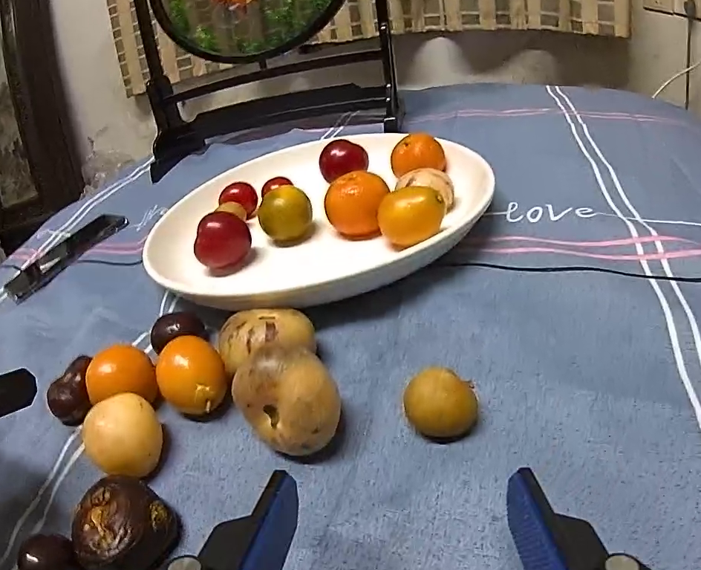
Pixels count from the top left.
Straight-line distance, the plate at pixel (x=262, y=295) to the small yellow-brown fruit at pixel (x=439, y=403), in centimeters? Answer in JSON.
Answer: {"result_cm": 10.6}
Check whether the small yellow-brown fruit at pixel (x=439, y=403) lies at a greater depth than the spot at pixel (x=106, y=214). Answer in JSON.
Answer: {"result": false}
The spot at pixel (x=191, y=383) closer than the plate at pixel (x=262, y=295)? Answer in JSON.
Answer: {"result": true}
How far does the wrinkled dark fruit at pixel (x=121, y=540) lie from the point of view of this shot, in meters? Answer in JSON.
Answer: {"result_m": 0.131}
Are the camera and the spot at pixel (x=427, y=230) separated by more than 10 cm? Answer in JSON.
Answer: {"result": true}
